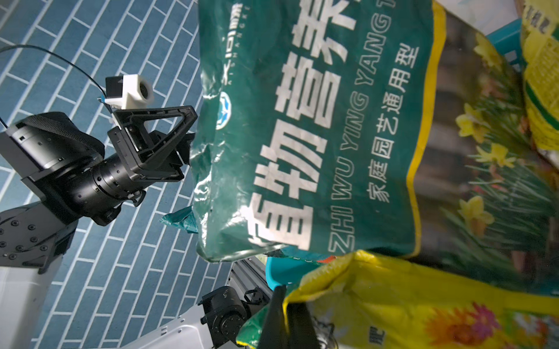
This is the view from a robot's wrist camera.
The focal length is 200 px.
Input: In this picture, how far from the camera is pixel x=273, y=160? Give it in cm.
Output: 9.7 centimetres or so.
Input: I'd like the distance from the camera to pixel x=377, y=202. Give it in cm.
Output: Looks like 10.2 centimetres.
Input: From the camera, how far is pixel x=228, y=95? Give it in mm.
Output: Somewhere near 102 millimetres.
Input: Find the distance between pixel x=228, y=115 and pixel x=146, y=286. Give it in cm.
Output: roughly 67.1 centimetres
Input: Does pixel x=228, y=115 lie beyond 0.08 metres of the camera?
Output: Yes
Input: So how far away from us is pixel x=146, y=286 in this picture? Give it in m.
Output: It's roughly 0.567 metres from the lens.
